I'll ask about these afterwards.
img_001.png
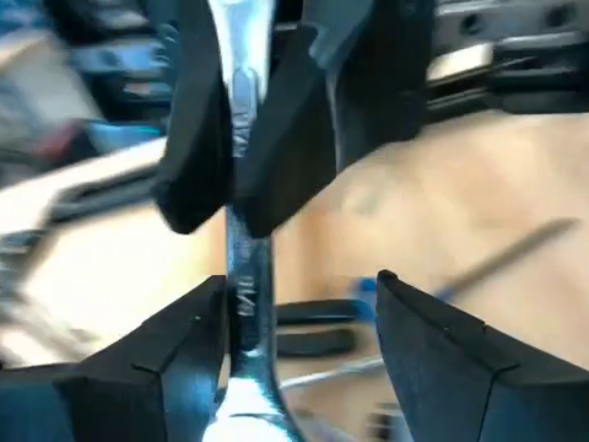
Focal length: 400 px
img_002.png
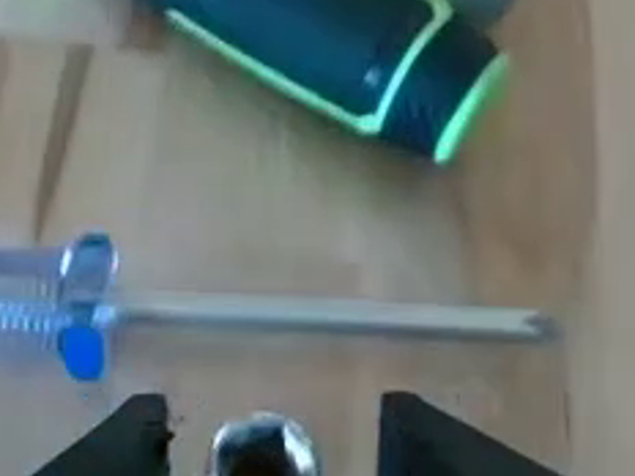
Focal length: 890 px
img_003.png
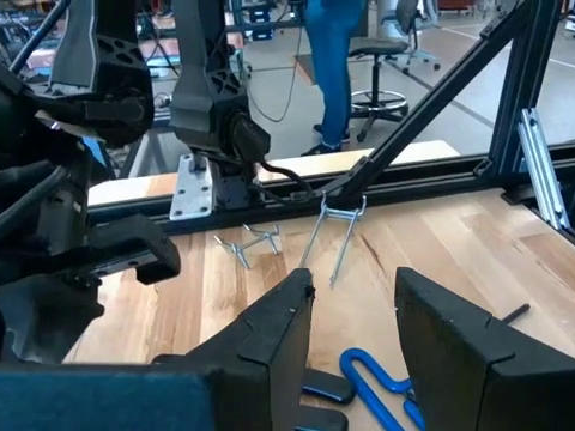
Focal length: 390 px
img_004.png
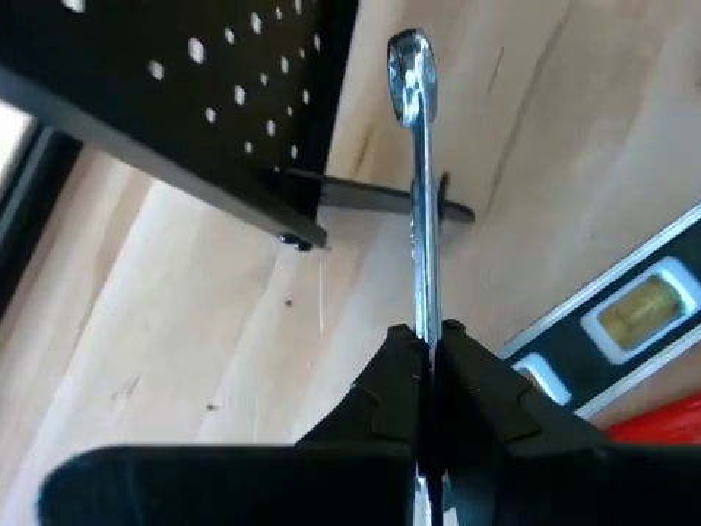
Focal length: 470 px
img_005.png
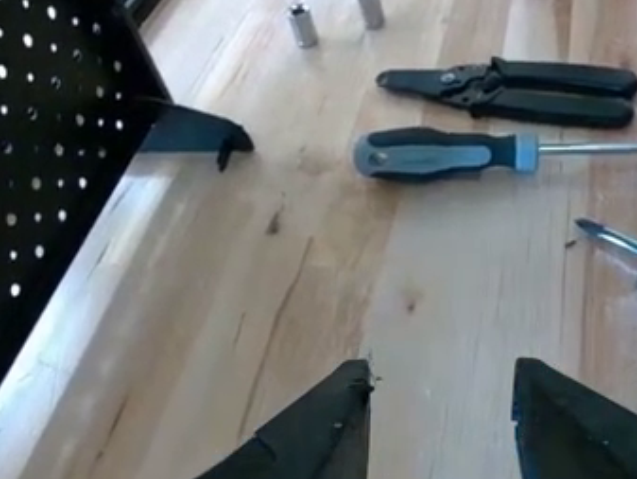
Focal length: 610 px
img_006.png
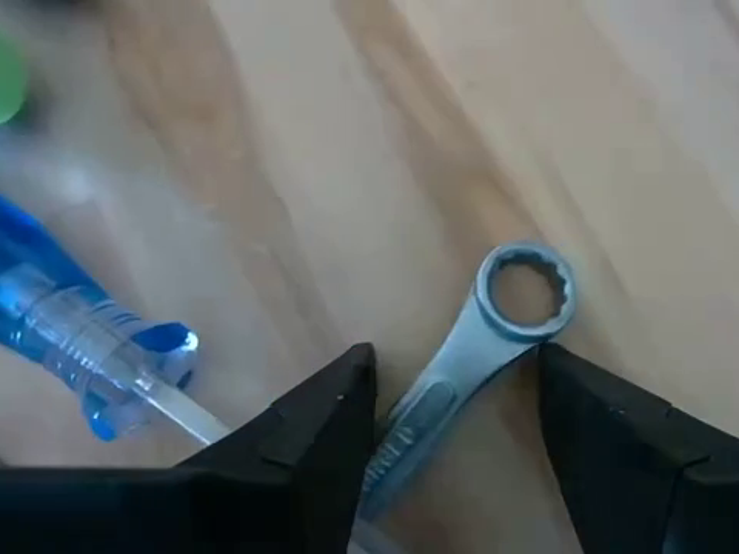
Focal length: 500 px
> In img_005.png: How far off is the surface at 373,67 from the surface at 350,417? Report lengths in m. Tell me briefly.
About 0.387 meters apart.
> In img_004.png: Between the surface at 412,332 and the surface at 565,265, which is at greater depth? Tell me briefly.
That would be the surface at 565,265.
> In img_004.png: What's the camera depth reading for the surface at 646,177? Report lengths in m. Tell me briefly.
It's about 0.189 meters away.
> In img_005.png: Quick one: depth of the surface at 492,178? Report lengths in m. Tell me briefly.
0.337 meters.
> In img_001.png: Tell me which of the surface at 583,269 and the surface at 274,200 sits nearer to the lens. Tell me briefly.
Closer: the surface at 274,200
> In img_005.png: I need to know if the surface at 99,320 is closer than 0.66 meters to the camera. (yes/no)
yes
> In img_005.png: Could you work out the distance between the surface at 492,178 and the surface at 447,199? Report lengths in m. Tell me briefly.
About 0.029 meters.
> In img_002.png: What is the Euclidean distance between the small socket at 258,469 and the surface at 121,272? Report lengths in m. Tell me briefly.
0.044 meters
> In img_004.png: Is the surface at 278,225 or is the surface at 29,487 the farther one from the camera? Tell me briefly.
Looks like the surface at 29,487.
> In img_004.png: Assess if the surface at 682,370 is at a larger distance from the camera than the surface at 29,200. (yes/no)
no
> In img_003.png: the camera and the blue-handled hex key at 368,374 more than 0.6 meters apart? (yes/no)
no
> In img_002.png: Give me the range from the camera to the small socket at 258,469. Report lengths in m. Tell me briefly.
Estimated at 0.148 meters.
